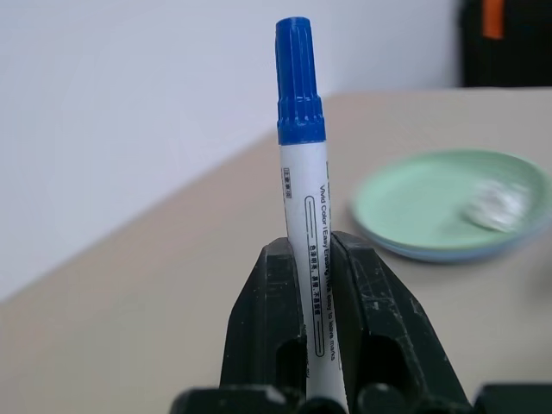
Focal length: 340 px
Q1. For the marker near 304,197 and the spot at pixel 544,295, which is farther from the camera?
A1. the spot at pixel 544,295

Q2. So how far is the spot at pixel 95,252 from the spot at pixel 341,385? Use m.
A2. 0.508 m

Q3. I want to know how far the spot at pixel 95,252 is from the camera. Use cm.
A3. 51.3 cm

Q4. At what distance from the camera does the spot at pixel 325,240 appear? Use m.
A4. 0.091 m

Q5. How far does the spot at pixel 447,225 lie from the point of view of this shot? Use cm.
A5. 33.5 cm

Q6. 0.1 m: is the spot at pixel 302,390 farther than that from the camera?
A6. no

